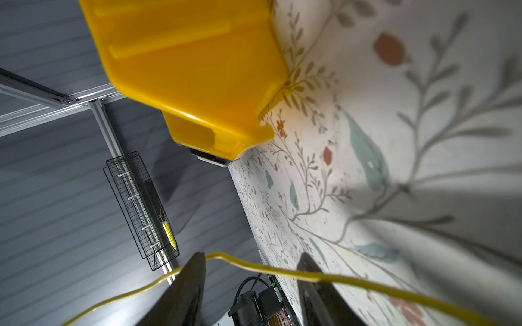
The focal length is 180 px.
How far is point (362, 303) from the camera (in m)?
0.112
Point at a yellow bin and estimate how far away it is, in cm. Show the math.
Pixel: (191, 57)
Edges: (109, 80), (285, 80)
Apparent span = 285 - 109 = 176 px
Actual span ≈ 7.7 cm
Depth = focal length · actual span / apparent span = 180 · 7.7 / 176 = 7.9 cm
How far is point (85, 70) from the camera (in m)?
0.552
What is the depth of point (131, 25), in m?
0.070
